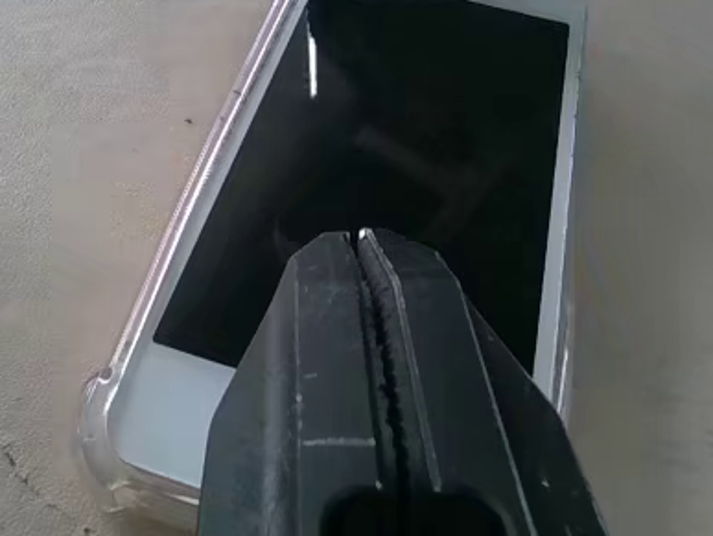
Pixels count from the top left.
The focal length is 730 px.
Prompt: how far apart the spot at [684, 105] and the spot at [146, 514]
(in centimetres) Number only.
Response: 13.2

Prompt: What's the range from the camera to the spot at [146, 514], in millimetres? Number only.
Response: 91

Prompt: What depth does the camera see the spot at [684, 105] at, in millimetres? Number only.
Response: 156

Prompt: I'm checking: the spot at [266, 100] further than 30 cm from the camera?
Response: no

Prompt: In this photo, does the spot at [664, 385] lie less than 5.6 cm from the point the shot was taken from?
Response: no

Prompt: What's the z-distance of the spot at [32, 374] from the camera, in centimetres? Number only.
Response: 9.7

